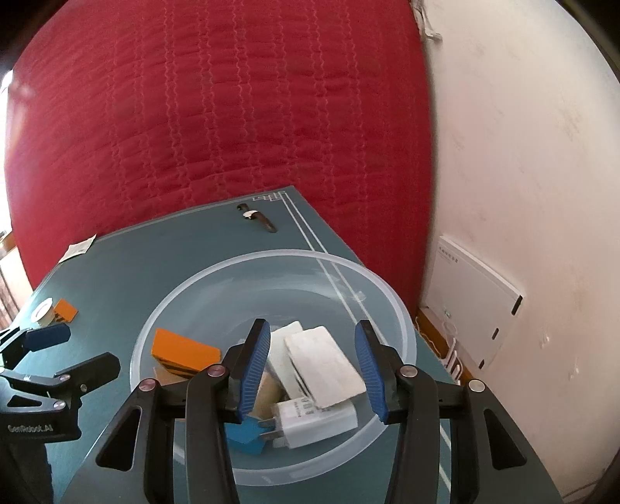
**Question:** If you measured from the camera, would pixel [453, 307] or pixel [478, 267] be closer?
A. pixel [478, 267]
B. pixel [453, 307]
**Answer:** A

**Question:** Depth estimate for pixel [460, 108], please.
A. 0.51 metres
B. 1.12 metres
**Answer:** A

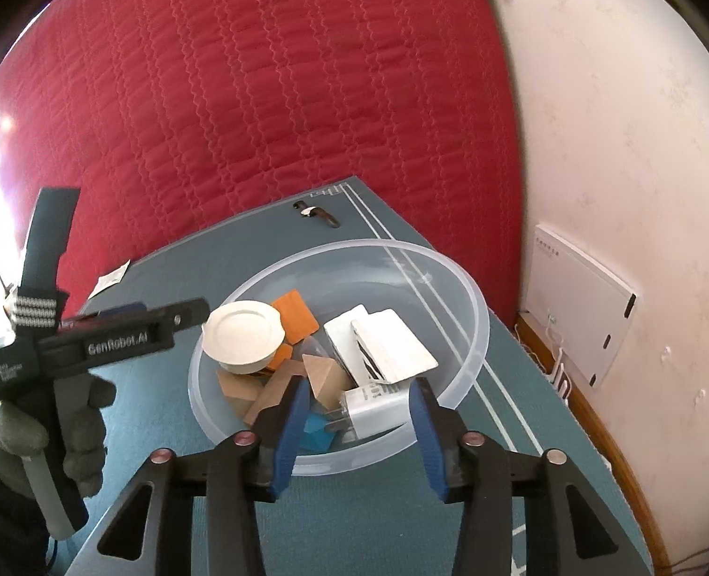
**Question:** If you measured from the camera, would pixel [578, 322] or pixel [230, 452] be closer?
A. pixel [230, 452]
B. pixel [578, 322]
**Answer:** A

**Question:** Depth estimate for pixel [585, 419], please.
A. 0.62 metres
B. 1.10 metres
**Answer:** A

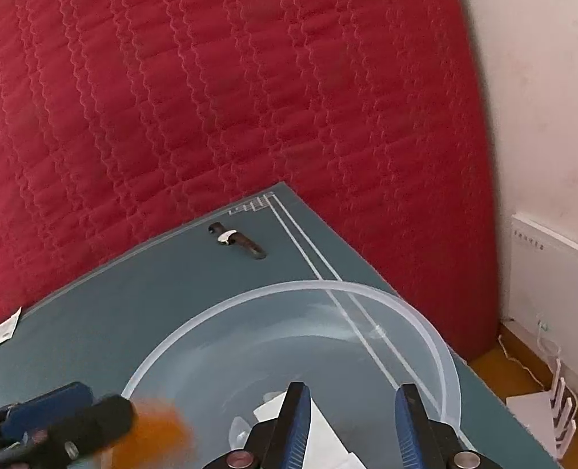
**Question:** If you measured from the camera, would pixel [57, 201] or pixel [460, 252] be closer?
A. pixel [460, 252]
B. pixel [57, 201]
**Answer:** B

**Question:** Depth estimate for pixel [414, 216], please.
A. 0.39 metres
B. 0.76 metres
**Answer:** B

